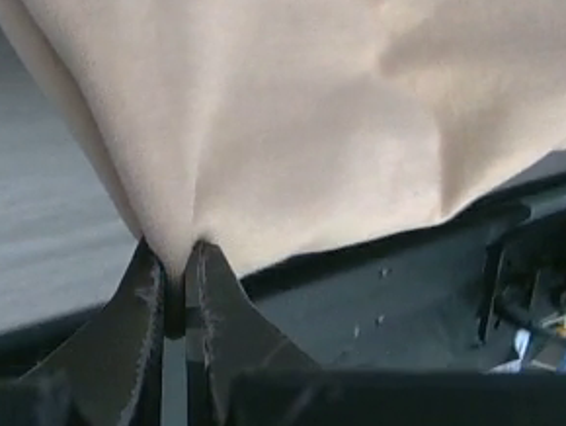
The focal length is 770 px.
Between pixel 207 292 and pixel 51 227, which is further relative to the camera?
pixel 51 227

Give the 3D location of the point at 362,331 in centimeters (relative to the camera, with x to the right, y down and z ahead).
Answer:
(3.8, 5.9, 39.4)

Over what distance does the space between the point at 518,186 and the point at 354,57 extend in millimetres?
268

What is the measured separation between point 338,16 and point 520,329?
13.28 inches

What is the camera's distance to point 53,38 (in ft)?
0.494

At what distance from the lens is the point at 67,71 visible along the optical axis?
14.8 cm

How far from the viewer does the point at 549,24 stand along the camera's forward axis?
246mm

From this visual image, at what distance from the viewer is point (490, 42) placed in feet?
0.795

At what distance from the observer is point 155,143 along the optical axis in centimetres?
13.8

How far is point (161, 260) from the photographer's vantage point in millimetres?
136

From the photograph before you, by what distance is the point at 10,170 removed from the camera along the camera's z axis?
23.3 cm

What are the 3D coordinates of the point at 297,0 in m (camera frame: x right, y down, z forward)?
(0.004, -0.061, 0.221)

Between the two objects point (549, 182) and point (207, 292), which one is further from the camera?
point (549, 182)

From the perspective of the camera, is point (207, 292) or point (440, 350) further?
point (440, 350)

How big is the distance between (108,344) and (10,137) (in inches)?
6.05

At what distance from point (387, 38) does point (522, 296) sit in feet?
0.976

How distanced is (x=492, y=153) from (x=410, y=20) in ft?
0.162

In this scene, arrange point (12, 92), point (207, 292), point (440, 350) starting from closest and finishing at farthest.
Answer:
point (207, 292) < point (12, 92) < point (440, 350)

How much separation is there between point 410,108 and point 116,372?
6.08 inches

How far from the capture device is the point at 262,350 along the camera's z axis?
9.5cm

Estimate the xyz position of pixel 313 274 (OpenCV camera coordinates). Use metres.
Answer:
(0.013, 0.028, 0.358)

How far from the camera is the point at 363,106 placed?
0.695 feet

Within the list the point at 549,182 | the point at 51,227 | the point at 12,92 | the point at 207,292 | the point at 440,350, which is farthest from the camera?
the point at 549,182
